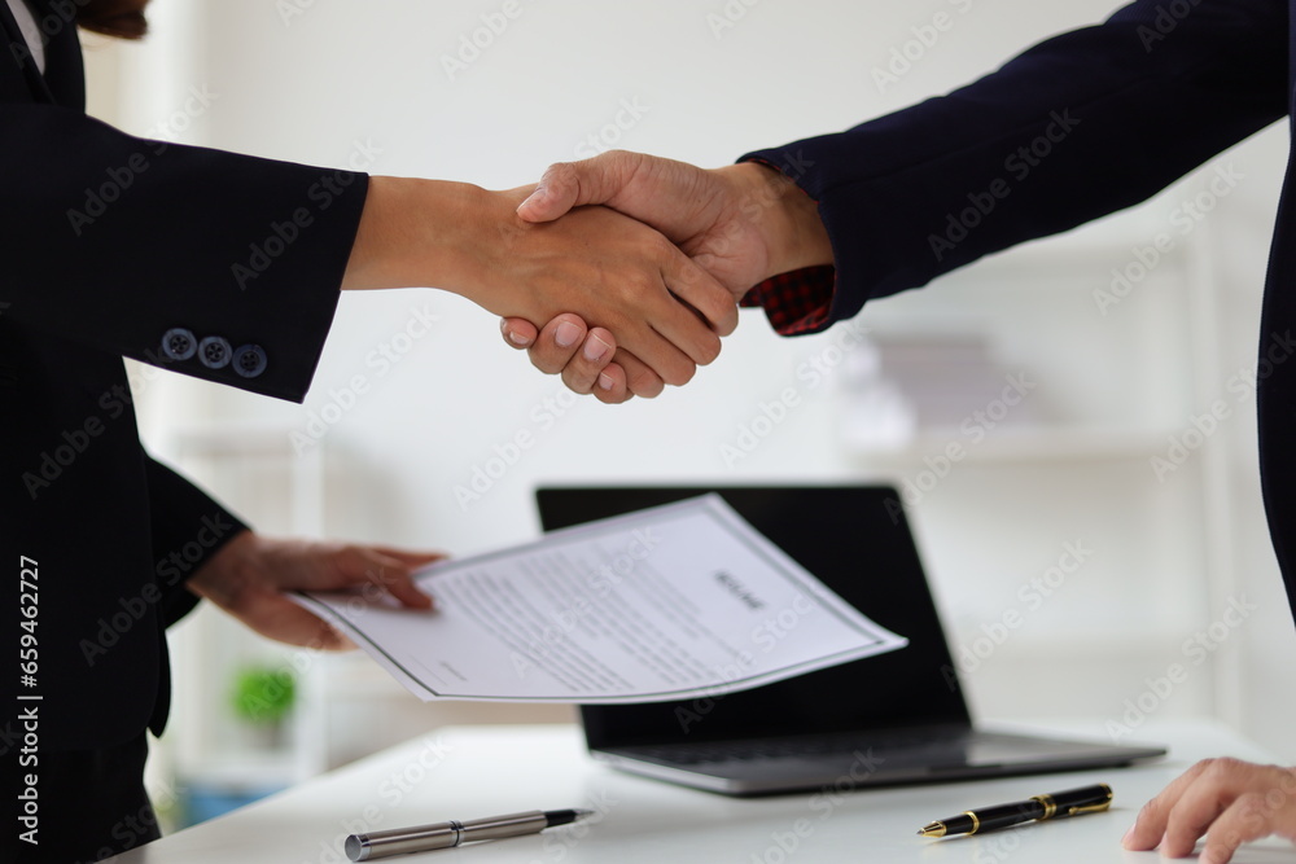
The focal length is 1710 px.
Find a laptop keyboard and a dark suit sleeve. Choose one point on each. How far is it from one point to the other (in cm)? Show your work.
Laptop keyboard: at (797, 748), depth ≈ 108.9 cm
Dark suit sleeve: at (183, 535), depth ≈ 108.8 cm
Gap in the image plane ≈ 41.3 cm
Depth gap = 108.9 − 108.8 = 0.1 cm
Straight-line distance = √(gap in the image plane² + depth gap²) = √(41.3² + 0.1²) = 41.3 cm
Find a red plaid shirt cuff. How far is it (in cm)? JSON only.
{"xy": [796, 299], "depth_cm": 117.0}
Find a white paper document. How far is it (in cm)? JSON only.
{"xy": [612, 614], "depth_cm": 104.8}
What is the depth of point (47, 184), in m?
0.811
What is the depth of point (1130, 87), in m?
1.083
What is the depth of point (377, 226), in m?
0.885
